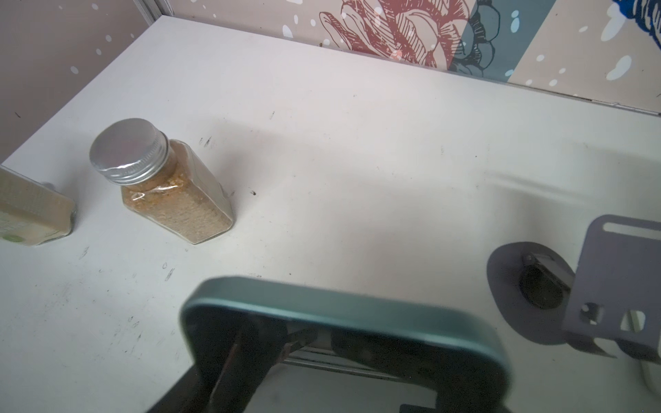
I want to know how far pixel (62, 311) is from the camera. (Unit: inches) 8.5
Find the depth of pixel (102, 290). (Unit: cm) 22.3
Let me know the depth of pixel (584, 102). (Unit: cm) 30.9
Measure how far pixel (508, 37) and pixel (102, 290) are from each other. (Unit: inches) 21.9
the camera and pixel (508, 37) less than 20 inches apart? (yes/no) Yes
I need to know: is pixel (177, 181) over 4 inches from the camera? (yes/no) Yes
